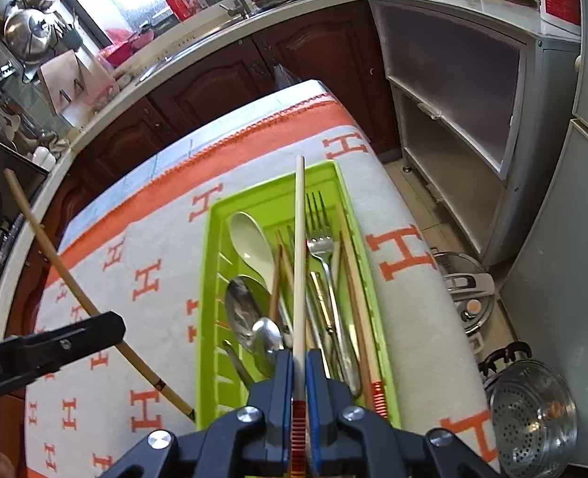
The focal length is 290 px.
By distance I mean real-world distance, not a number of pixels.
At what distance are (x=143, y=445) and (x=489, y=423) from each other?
0.185 meters

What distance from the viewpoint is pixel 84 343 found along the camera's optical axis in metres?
0.110

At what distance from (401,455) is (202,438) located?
5.6cm

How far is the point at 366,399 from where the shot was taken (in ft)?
0.490

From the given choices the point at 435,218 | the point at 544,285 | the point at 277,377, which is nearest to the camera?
the point at 277,377

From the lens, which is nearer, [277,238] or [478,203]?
[277,238]

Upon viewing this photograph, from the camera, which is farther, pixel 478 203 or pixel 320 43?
pixel 320 43

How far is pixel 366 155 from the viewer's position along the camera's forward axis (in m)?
0.284

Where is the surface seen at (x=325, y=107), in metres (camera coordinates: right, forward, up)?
(0.042, 0.369, 0.184)

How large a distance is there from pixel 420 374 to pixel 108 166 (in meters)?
1.112

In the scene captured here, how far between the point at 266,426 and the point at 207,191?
1.042 ft

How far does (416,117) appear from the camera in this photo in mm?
804

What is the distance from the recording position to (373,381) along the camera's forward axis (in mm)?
150

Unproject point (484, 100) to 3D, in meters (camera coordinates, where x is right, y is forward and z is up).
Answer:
(0.363, 0.421, 0.288)

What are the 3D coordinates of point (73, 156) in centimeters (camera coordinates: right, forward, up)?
(-76.5, 75.7, 32.5)

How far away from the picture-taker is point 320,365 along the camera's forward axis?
3.99 inches

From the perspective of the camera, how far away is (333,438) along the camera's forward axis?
65 millimetres

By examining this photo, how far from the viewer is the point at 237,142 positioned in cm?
39.7

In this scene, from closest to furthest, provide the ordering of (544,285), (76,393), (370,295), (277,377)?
(277,377) < (370,295) < (76,393) < (544,285)

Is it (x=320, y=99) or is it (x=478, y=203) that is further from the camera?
(x=478, y=203)

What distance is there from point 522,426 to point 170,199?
2.567 ft

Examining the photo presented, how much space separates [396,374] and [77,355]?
186mm

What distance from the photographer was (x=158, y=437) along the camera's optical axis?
5.8 cm
